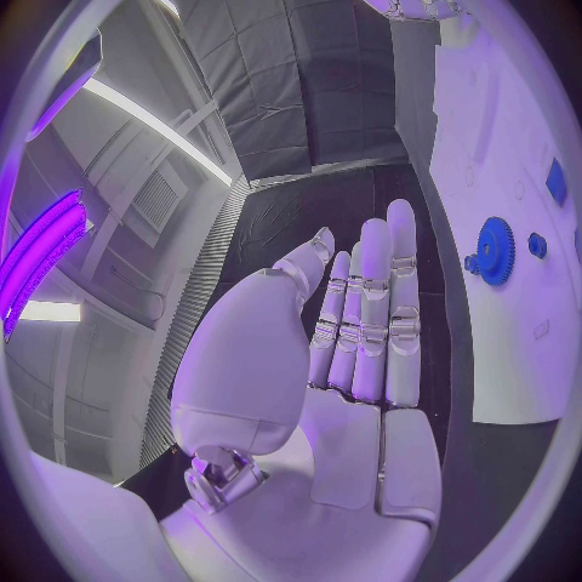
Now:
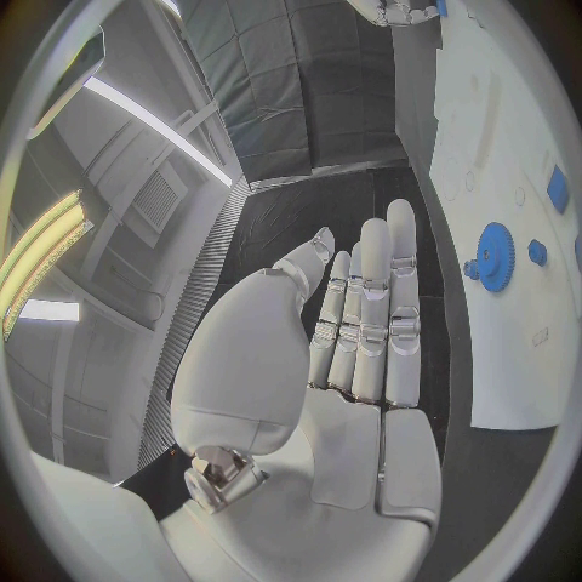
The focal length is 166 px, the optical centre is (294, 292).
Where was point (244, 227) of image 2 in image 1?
[244, 226]
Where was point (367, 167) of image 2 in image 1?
[367, 165]
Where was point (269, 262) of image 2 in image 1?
[269, 261]
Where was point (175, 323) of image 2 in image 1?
[176, 322]
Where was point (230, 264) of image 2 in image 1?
[231, 263]
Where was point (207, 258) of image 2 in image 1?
[208, 257]
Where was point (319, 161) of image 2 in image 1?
[319, 159]
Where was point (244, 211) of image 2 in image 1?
[244, 210]
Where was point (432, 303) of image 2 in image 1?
[432, 300]
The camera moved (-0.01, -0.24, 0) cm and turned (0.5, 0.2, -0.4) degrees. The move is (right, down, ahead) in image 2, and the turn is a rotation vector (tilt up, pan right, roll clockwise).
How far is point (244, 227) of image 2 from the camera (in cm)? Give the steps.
In image 1: (244, 226)
Lens distortion: too large to triangulate
Estimated depth ≈ 127.3 cm
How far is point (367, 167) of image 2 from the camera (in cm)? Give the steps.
In image 1: (367, 165)
Lens distortion: too large to triangulate
Estimated depth ≈ 95.4 cm
